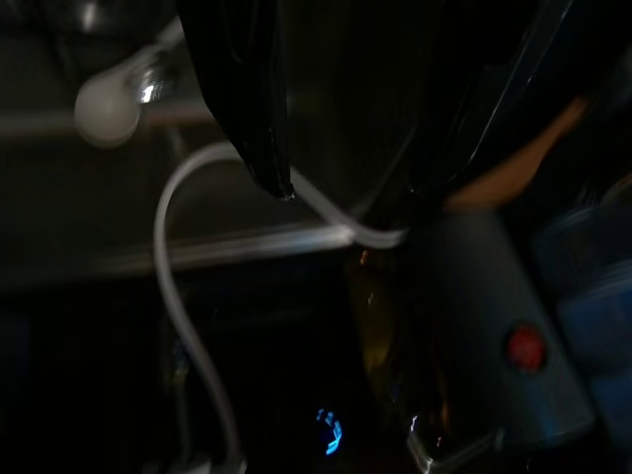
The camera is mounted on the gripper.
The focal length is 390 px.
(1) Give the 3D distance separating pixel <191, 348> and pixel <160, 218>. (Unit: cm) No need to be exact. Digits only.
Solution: 15
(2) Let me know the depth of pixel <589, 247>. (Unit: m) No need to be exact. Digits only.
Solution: 0.50
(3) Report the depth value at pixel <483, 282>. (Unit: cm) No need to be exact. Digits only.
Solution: 41
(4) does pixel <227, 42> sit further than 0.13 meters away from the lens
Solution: no
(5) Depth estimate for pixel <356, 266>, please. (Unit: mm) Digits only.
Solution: 539
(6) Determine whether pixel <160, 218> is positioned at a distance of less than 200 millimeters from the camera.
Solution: no
